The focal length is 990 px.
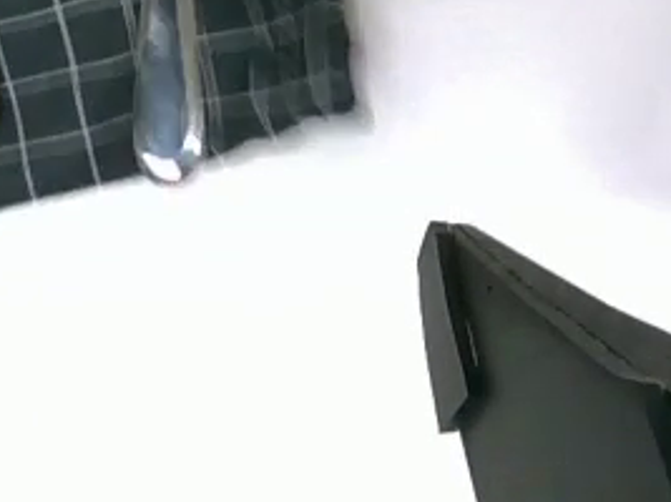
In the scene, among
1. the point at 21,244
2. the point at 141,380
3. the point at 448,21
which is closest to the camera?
the point at 448,21

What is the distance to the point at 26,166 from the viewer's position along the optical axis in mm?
248

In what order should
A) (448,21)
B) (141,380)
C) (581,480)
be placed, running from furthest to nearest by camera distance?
(141,380), (448,21), (581,480)

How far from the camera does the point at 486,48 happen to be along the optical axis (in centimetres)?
25.2

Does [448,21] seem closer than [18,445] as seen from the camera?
Yes

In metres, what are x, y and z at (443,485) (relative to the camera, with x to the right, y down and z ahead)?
(0.031, 0.069, 0.314)

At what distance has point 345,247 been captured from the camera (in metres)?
0.275

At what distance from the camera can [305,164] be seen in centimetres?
26.3

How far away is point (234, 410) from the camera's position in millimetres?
298

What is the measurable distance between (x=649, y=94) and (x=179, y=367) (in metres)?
0.148

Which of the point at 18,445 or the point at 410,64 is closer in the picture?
the point at 410,64

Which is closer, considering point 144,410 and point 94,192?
point 94,192

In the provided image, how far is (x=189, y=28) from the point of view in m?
0.234

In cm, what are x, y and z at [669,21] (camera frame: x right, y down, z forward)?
(8.2, -5.7, 25.2)

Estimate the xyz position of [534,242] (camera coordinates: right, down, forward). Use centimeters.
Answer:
(5.2, -0.3, 27.8)

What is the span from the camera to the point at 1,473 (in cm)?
30.4

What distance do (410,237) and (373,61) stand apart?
2.01 inches

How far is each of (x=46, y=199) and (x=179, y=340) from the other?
57 mm

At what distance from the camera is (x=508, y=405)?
0.410ft

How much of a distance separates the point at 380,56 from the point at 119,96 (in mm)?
67

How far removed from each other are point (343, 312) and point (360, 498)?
0.213 ft

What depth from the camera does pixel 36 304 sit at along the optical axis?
0.911 ft

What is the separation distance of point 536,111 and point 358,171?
0.157ft
